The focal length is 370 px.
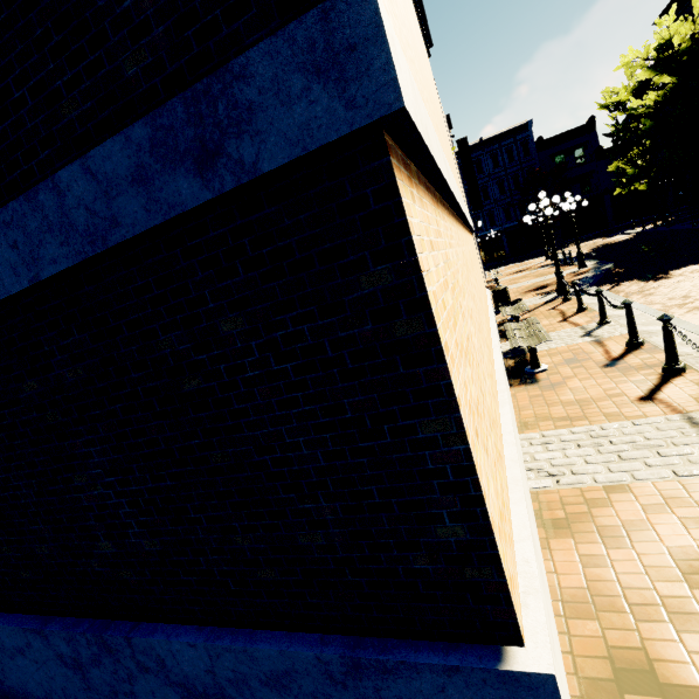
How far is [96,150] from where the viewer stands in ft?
5.30

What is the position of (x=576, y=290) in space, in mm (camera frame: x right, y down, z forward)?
(6407, -1669, 10368)

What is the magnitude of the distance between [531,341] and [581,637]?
5564mm

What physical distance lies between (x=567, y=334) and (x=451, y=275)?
763cm

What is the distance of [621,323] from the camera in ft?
27.2

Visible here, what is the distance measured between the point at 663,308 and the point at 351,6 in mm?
10808

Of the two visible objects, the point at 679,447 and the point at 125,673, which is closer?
the point at 125,673

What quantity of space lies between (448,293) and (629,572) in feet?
8.62

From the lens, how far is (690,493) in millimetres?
3291

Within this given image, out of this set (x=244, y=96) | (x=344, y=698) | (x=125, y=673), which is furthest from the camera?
(x=125, y=673)

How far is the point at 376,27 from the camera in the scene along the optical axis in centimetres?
115

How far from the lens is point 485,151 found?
4180 cm

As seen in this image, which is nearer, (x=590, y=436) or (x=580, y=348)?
(x=590, y=436)

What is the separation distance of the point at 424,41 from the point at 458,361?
48.5 ft

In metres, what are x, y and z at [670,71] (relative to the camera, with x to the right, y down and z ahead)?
(15.62, -13.49, 17.73)

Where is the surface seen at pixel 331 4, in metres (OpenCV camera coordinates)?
(-0.05, -1.10, 1.18)

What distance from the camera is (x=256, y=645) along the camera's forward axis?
2157 mm

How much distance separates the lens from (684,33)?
1799 cm

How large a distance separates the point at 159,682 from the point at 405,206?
336cm

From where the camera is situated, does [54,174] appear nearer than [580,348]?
Yes

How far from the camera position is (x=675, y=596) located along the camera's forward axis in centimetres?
253

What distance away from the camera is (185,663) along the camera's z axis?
241cm

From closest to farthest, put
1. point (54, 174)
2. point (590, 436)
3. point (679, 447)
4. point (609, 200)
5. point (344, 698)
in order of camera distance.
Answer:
point (54, 174) < point (344, 698) < point (679, 447) < point (590, 436) < point (609, 200)
